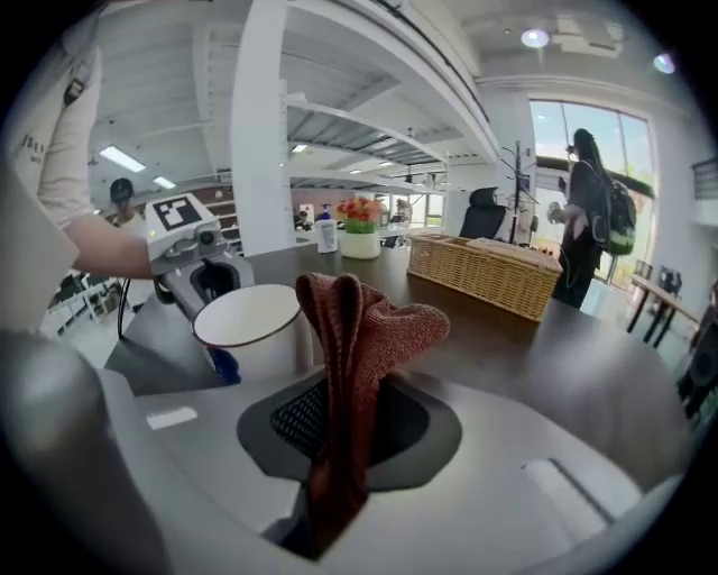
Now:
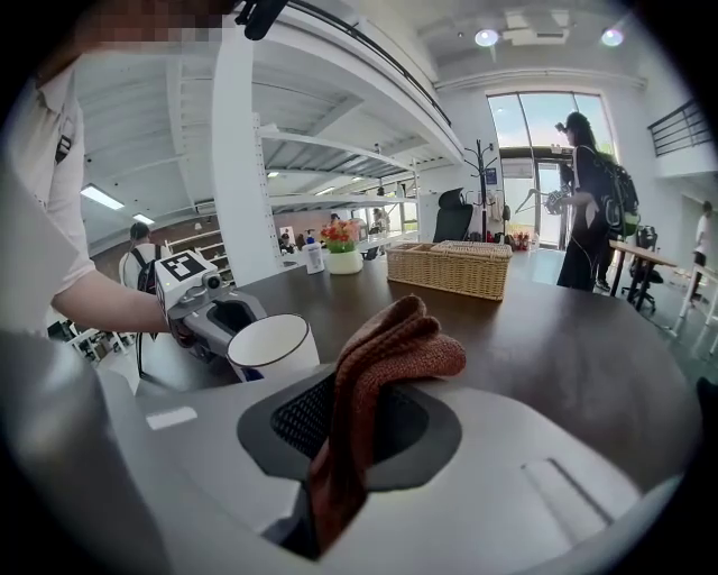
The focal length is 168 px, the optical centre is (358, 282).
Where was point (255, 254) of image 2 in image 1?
[266, 226]
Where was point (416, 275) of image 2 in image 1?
[443, 273]
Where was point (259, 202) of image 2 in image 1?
[278, 172]
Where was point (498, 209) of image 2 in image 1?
[527, 218]
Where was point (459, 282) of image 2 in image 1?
[494, 290]
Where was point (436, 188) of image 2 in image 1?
[466, 185]
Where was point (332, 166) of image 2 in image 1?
[360, 146]
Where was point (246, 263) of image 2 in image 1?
[257, 235]
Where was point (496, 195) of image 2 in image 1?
[527, 204]
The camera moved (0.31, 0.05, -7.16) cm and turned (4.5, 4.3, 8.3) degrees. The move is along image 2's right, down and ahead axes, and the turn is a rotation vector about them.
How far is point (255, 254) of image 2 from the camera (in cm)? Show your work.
In image 1: (266, 226)
Lens distortion: too large to triangulate
Depth ≈ 81.4 cm
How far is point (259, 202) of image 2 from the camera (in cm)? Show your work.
In image 1: (278, 172)
Lens distortion: too large to triangulate
Depth ≈ 77.3 cm
